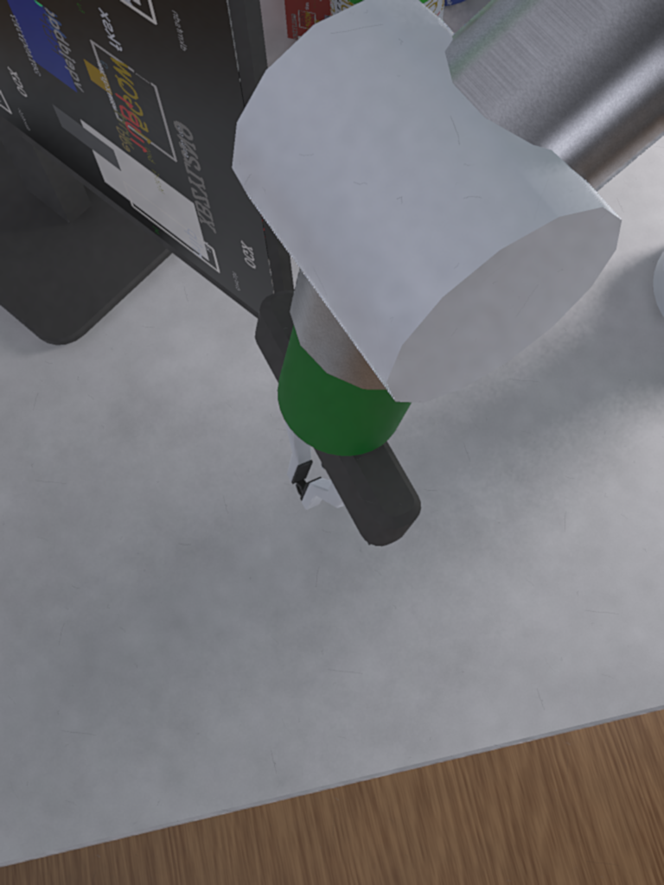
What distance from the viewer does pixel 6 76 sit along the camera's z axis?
0.581 metres

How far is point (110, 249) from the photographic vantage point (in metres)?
0.770

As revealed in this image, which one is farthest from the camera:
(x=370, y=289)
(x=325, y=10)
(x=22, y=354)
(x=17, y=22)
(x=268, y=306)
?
(x=325, y=10)

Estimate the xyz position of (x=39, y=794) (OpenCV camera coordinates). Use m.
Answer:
(-0.198, 0.238, 0.621)

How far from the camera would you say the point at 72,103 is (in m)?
0.537

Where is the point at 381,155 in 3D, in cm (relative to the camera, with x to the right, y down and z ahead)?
(1.5, -8.6, 27.6)

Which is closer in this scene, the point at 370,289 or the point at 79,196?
the point at 370,289

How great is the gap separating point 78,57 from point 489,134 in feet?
0.969

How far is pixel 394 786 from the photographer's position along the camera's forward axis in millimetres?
1375

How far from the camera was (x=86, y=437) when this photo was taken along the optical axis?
0.718 metres

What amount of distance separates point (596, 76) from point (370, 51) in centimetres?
6.9

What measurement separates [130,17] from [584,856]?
4.260 feet

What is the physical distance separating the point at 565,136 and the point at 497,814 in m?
1.265

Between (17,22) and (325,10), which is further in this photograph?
(325,10)

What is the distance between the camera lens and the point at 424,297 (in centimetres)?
26.8

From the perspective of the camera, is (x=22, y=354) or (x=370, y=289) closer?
(x=370, y=289)

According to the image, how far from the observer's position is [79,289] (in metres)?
0.756

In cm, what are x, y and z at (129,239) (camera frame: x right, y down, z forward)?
(-17.1, -17.1, 77.3)

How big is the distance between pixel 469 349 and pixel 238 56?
0.162 m

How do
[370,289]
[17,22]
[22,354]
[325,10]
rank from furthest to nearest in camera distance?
[325,10], [22,354], [17,22], [370,289]

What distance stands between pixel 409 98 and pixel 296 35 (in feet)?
2.111

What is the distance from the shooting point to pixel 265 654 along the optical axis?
0.652 meters

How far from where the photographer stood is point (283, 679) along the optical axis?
64.5cm
